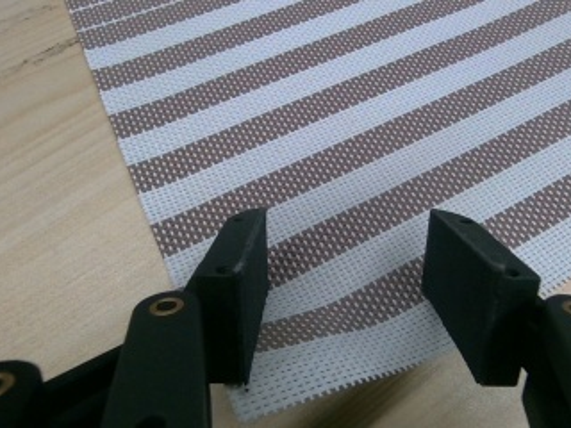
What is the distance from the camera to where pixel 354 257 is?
0.373 ft

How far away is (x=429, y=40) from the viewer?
0.148 m

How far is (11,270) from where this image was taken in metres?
0.118

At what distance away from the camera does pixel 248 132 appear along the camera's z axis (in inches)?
5.27

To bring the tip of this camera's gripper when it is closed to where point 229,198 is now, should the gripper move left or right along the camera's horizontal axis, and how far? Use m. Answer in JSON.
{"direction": "left", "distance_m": 0.036}

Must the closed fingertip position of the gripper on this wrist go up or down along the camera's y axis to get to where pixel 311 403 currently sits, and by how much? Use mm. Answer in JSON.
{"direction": "down", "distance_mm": 36}

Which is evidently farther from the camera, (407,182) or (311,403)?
(407,182)

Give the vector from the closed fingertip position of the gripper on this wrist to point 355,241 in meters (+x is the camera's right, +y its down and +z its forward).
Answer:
(0.003, 0.001, 0.003)

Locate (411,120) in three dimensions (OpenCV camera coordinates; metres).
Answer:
(0.044, -0.033, 0.133)

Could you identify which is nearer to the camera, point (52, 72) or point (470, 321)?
point (470, 321)

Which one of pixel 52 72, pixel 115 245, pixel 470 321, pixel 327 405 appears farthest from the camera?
pixel 52 72

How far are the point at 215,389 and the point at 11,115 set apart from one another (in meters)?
0.122

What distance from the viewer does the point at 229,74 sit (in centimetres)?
14.5

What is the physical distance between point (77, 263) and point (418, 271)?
0.322 feet

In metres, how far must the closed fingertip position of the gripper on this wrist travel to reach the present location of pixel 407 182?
0.030

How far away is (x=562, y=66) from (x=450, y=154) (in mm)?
64

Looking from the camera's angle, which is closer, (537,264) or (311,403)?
(311,403)

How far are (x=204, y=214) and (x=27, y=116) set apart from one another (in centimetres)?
7.6

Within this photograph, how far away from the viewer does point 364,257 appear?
0.114 metres

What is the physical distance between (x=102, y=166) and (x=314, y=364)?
0.303ft

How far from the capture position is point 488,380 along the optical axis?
0.226 ft

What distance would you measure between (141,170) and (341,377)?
8.9cm

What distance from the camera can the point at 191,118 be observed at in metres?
0.137

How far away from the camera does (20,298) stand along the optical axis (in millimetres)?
115

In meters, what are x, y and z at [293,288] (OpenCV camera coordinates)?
(0.002, 0.021, 0.111)

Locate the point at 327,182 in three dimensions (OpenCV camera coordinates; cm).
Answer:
(1.4, -1.0, 12.5)

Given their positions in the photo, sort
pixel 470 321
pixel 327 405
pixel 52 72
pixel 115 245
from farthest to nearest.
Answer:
pixel 52 72 > pixel 115 245 > pixel 327 405 > pixel 470 321
